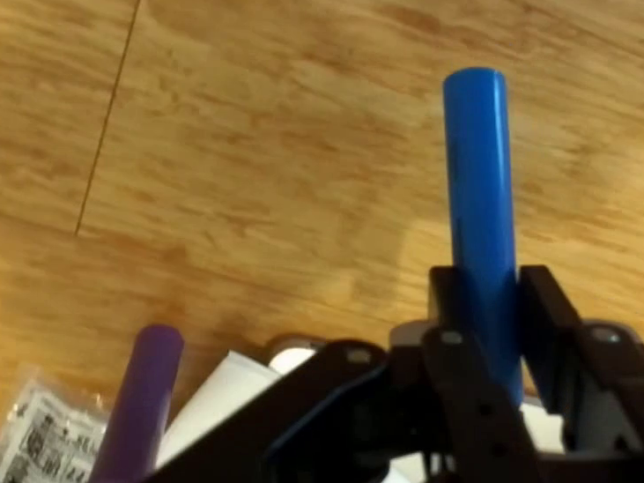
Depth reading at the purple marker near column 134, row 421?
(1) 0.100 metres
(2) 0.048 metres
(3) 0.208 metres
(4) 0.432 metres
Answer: 3
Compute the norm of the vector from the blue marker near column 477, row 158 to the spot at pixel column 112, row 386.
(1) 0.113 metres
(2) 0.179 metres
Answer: 2
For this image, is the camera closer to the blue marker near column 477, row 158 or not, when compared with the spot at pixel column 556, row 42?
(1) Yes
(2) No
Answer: 1
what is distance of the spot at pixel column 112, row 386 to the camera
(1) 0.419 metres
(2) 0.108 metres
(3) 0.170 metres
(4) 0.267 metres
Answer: 4
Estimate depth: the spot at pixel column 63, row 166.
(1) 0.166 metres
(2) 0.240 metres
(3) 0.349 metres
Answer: 2
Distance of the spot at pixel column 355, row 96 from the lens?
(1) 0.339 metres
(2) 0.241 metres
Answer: 2
